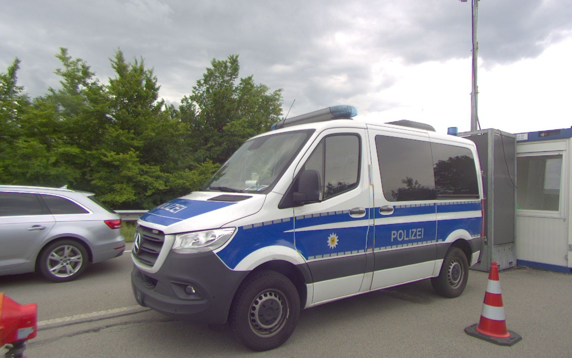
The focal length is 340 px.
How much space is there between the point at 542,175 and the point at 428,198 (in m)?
10.3

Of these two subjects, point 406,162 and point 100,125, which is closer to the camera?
point 406,162

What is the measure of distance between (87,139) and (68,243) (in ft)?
38.1

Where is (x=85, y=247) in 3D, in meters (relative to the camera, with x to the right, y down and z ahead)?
(-3.18, 1.04, 5.28)

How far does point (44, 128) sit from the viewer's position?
44.2ft

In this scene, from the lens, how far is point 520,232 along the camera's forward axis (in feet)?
25.0

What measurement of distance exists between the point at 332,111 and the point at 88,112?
545 inches

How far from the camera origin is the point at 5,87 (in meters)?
14.6

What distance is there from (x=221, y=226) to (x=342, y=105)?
82.0 inches

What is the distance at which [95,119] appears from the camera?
16195mm

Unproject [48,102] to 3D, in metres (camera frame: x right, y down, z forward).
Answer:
(-9.28, -2.86, 13.12)

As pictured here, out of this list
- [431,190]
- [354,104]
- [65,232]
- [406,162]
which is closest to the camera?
[354,104]

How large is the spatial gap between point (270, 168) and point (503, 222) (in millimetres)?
5219

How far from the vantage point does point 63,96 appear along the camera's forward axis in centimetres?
1372

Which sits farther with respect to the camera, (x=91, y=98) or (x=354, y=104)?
(x=91, y=98)

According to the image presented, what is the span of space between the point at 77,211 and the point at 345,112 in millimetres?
4395

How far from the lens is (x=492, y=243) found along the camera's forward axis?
693cm

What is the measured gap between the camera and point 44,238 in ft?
16.2

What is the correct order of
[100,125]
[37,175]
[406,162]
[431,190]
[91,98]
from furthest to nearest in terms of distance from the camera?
1. [100,125]
2. [91,98]
3. [37,175]
4. [406,162]
5. [431,190]

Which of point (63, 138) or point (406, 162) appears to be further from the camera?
point (63, 138)

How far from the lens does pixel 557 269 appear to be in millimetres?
7003

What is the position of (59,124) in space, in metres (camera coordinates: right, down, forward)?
(-9.63, -2.23, 14.29)

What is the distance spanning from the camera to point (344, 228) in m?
3.74
